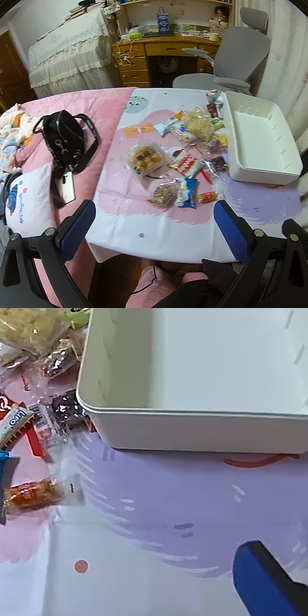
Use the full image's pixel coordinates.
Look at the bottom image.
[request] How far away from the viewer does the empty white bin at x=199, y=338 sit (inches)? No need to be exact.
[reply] 17
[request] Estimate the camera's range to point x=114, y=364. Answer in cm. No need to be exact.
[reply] 41
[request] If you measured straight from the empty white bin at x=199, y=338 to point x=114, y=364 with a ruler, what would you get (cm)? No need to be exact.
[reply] 11
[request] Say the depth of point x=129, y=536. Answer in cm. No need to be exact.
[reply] 34
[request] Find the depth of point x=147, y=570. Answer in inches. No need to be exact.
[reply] 13
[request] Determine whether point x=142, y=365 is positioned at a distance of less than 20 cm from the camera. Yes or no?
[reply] no
